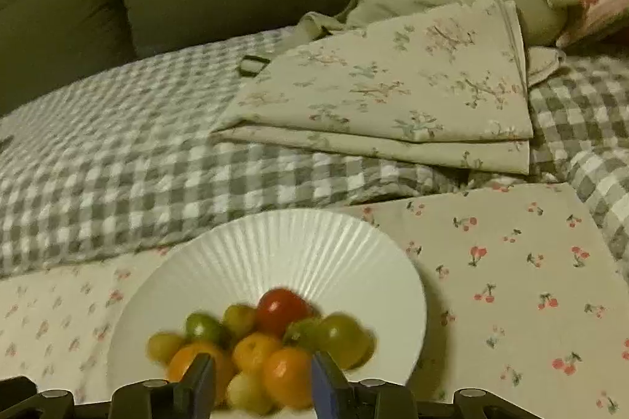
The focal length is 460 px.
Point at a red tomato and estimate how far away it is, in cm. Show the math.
Position in the image: (282, 305)
Endpoints: (258, 327), (297, 295)
Span in pixels = sqrt((297 - 258)^2 + (327 - 295)^2) = 50 px
True span: about 3.2 cm
Depth = focal length * true span / span in pixels = 460 * 3.2 / 50 = 29.4 cm
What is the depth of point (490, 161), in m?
0.329
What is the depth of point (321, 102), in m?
0.408
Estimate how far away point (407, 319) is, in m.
0.252
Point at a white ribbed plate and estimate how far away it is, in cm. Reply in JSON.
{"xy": [299, 247], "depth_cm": 33.7}
